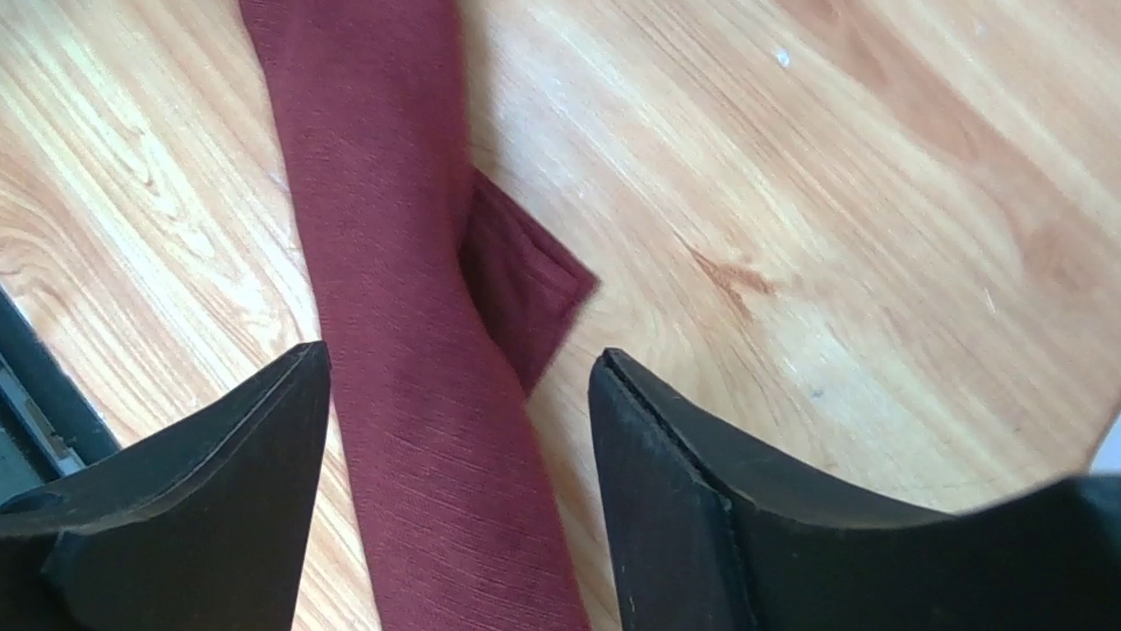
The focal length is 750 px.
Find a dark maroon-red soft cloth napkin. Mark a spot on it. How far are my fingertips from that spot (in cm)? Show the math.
Where the fingertips would meet: at (455, 363), depth ≈ 14.9 cm
Dark maroon-red soft cloth napkin: at (449, 287), depth ≈ 20.9 cm
Ahead = object depth − fingertip depth = 20.9 − 14.9 = 6.0 cm
Right of the fingertips ≈ -0.2 cm
Down from the fingertips ≈ -1.4 cm
Straight-line distance = √(ahead² + right² + down²) = √(6.0² + (-0.2)² + (-1.4)²) = 6.2 cm
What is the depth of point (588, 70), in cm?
21.1
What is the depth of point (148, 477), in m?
0.08
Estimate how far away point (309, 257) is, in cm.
22.5
